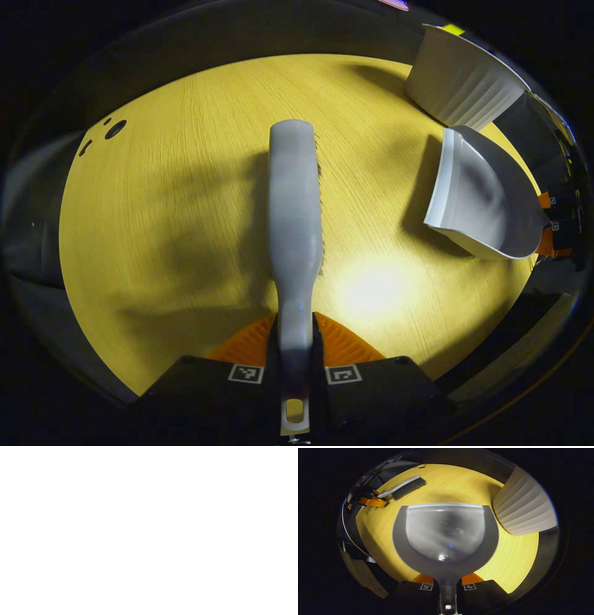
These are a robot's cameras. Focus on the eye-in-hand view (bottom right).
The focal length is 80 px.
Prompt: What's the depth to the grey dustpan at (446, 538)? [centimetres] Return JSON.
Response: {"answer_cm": 14.9}

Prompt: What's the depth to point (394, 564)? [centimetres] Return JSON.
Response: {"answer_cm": 15.1}

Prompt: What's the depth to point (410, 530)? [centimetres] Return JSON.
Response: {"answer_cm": 14.6}

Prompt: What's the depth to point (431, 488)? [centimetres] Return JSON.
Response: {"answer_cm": 20.7}

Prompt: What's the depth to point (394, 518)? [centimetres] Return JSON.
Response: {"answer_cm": 17.9}

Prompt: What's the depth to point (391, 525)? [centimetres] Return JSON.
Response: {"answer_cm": 17.4}

